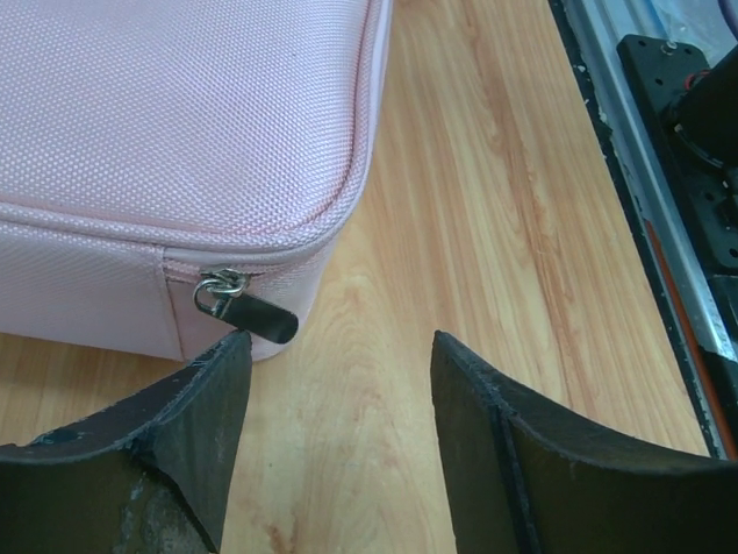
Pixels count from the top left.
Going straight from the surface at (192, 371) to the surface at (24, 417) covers 0.13 m.
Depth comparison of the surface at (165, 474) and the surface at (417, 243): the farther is the surface at (417, 243).
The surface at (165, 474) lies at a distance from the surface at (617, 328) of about 0.25 m.
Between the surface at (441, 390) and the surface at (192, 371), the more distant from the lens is the surface at (441, 390).
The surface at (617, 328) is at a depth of 0.27 m.
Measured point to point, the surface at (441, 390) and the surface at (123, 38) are 0.14 m apart.
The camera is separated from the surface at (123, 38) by 0.15 m.
